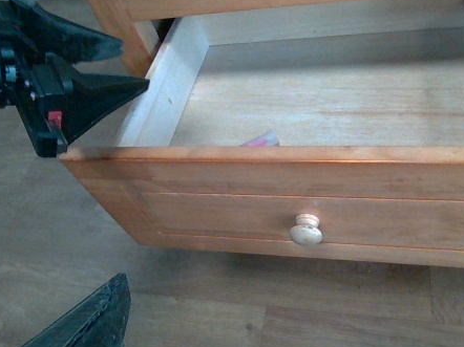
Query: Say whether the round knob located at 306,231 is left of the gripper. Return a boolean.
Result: false
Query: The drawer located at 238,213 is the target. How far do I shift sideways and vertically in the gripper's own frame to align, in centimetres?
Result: Aligning the claw with the drawer located at 238,213 in the gripper's own frame takes 2.6 centimetres to the left and 11.8 centimetres down.
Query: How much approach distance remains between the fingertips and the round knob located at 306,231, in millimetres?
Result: About 182 millimetres.
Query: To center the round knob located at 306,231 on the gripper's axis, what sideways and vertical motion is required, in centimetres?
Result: Move 2.6 centimetres to the right and 11.5 centimetres down.
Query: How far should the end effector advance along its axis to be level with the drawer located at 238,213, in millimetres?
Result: Something like 212 millimetres.
